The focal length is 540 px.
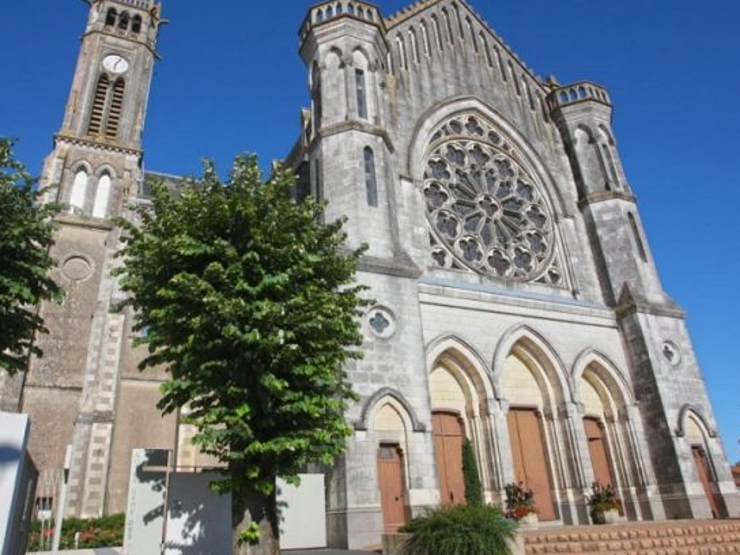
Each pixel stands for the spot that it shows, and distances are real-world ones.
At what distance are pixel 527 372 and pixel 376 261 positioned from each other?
7296 mm

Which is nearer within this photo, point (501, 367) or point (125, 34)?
point (501, 367)

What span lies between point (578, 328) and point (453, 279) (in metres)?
4.93

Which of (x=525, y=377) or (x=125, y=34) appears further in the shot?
(x=125, y=34)

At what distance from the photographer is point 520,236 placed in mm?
22783

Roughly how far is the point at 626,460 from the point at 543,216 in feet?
32.9

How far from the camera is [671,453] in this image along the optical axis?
18778 mm

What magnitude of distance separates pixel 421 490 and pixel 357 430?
2.56 m

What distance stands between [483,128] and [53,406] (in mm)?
21838

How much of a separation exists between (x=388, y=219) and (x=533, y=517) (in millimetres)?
9542

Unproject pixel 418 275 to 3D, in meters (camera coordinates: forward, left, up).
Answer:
(17.14, -1.48, 0.08)

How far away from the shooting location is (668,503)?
60.6 feet

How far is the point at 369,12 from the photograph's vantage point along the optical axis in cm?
2121

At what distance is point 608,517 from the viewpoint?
55.3 ft

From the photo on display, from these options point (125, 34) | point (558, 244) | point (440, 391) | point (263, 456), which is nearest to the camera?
point (263, 456)

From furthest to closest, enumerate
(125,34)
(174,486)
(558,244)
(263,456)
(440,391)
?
(125,34)
(558,244)
(440,391)
(174,486)
(263,456)

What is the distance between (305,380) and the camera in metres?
8.57

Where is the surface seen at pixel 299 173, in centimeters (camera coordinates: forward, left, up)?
(2393, 314, 464)

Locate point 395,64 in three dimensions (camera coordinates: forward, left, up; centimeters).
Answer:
(2259, -102, 888)

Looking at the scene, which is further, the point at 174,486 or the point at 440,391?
the point at 440,391

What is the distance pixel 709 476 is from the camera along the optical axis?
1974cm

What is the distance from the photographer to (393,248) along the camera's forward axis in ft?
57.5

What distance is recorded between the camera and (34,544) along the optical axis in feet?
54.1
